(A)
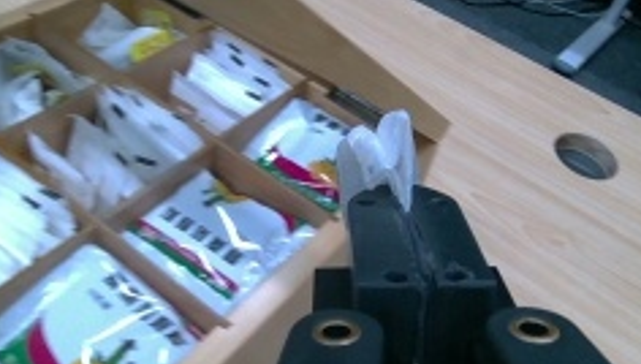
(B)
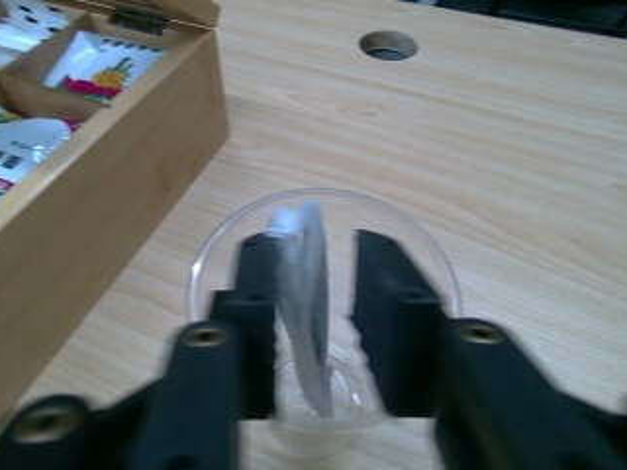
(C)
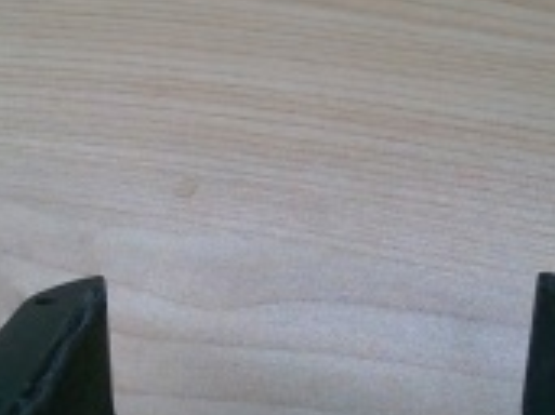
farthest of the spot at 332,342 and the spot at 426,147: the spot at 426,147
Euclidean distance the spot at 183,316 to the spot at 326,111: 2.4in
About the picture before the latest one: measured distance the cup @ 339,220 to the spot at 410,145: 3.2in
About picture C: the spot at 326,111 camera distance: 6.7in
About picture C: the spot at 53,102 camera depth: 7.2in
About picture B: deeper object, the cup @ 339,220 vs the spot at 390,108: the spot at 390,108
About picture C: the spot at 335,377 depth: 5.3in
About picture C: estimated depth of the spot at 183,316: 5.7in
